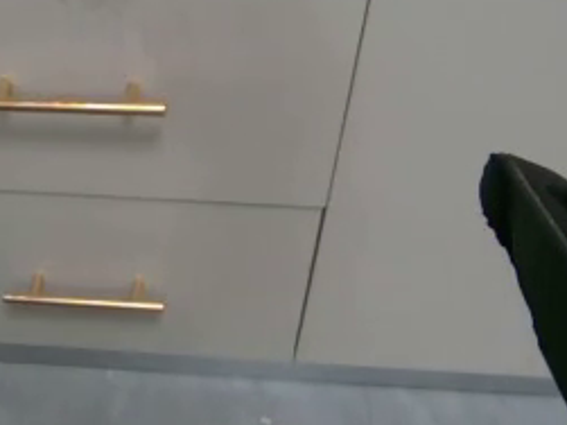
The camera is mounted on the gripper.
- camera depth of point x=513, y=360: 83.7 cm
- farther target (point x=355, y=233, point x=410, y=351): point x=410, y=351
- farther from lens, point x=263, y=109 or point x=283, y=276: point x=283, y=276
